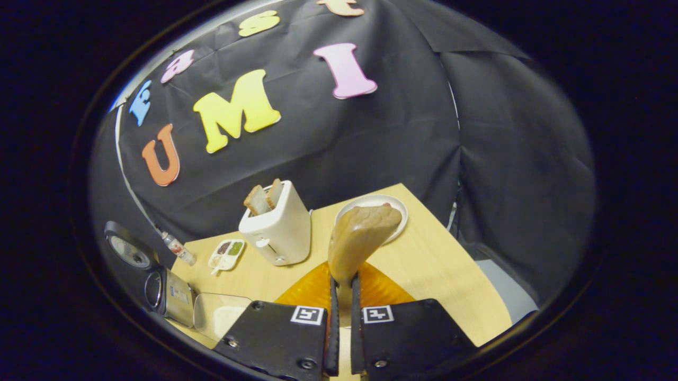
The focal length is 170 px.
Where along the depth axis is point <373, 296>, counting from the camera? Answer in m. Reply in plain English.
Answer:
The range from the camera to point <373, 296> is 0.082 m.
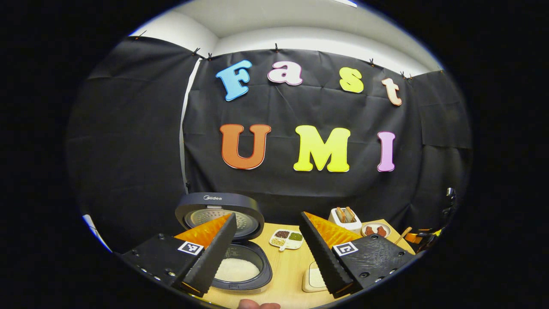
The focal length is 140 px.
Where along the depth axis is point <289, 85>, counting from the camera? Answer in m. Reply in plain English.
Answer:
The range from the camera to point <289, 85> is 0.749 m.
